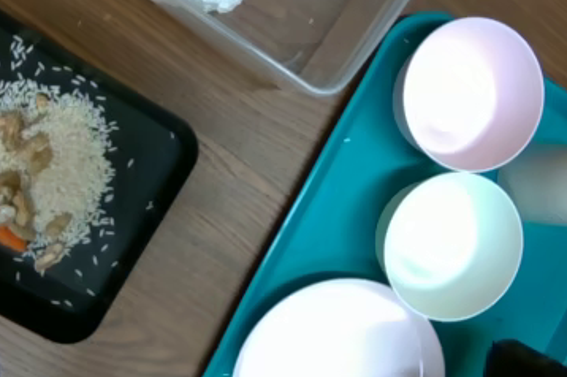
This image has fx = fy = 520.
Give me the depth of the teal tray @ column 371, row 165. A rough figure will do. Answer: 44 cm
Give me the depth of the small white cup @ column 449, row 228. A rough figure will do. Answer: 44 cm
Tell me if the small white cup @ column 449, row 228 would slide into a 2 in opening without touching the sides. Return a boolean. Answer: false
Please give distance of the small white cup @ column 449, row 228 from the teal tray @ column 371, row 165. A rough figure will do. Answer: 9 cm
